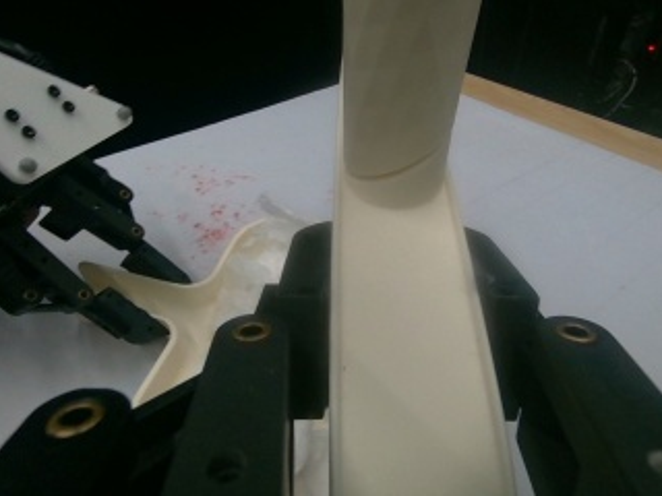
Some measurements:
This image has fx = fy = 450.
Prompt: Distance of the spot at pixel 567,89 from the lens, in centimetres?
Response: About 148.9 cm.

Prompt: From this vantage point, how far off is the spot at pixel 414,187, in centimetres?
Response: About 9.9 cm.

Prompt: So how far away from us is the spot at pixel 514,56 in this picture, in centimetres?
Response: About 134.6 cm.

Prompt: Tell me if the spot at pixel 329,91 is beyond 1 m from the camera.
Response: No.

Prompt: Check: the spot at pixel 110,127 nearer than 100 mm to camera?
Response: No.

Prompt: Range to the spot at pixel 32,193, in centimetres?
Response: About 21.5 cm.

